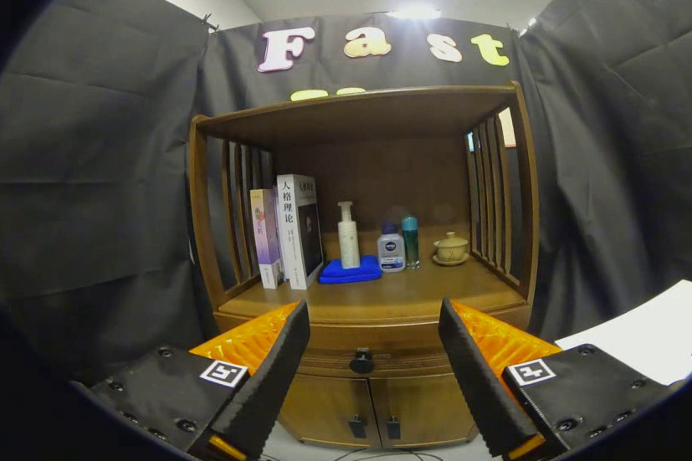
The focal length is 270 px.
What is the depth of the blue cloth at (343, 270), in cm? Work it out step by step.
Physical size ≈ 12.6 cm
Edges: (320, 273), (379, 266)
Size in pixels = √((379 - 320)² + (273 - 266)²) = 59 px
Distance from the camera = focal length × physical size / size in pixels = 270 × 12.6 / 59 = 57.7 cm
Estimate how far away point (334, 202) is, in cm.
72.0
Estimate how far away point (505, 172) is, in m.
0.45
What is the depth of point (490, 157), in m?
0.51
